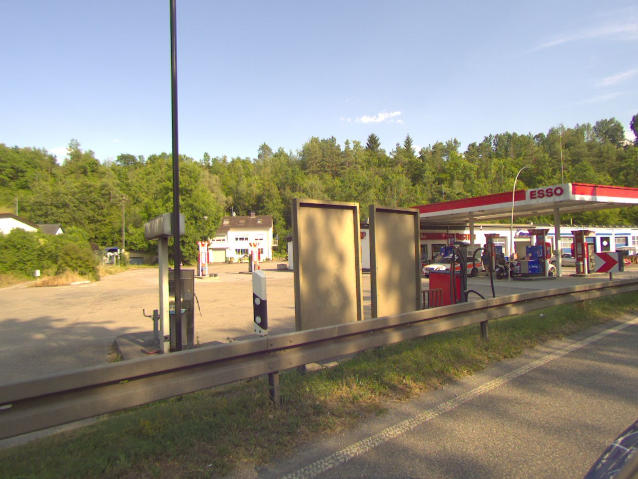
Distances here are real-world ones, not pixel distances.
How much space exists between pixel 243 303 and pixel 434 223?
27643 mm

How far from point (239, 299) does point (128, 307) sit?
4.39m

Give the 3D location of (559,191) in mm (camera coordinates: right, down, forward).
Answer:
(13671, -2612, 24529)

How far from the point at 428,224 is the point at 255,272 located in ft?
122

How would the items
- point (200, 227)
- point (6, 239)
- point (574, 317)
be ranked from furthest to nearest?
point (200, 227) > point (6, 239) > point (574, 317)

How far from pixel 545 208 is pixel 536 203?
5590mm

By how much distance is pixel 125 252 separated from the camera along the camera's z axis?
70.1 m

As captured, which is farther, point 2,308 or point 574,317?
point 2,308

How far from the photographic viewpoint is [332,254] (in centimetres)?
570

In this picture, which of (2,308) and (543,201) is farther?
(543,201)

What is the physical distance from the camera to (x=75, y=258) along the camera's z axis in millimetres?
33587

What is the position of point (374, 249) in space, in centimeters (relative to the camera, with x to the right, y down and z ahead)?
(82, 15, 631)

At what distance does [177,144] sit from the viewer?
14.3 feet

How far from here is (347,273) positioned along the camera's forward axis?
588 centimetres

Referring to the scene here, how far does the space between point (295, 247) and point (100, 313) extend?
11.1 m

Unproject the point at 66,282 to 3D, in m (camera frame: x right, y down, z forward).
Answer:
(-19.19, 3.12, 30.26)

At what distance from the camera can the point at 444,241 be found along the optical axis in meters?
40.4

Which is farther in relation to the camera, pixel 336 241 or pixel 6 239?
pixel 6 239

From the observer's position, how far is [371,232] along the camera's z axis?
20.7 feet

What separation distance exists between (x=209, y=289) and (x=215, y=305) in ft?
22.2

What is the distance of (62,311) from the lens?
14075 millimetres

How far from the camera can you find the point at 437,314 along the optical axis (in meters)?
12.6

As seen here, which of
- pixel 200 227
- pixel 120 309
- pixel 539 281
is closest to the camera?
pixel 120 309
